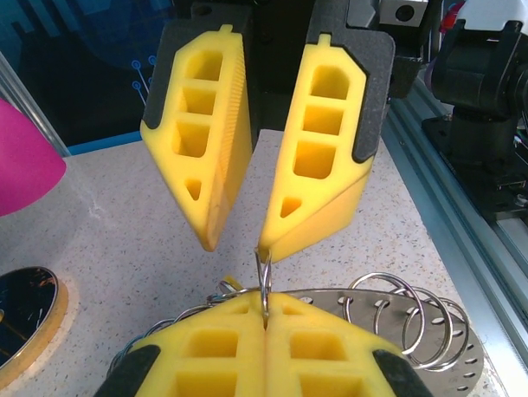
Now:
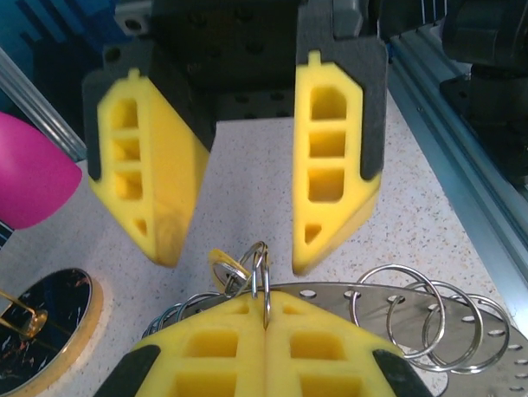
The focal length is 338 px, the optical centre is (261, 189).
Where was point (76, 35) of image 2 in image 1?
[71, 32]
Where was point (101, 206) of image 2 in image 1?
[75, 206]
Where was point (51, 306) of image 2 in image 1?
[7, 306]
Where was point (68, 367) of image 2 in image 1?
[21, 373]
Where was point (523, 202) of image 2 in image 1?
[495, 237]
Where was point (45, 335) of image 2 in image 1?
out of view
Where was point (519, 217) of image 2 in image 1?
[491, 250]
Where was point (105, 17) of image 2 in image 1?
[103, 18]
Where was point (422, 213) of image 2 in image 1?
[402, 240]
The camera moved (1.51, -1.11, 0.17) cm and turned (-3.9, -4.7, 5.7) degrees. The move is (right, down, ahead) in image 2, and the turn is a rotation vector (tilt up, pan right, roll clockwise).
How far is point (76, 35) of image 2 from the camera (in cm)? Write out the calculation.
Same point in image 1: (71, 32)
Lens distortion: small
Corrected for the turn = (71, 32) rotated by (3.9, 4.7, -5.7) degrees = (85, 29)
Shift in x = 85 - 76 = 9 px, too small to triangulate
Estimated depth: about 63.4 cm
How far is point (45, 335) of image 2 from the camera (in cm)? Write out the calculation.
Same point in image 1: out of view, so can't triangulate
Estimated depth: about 36.9 cm
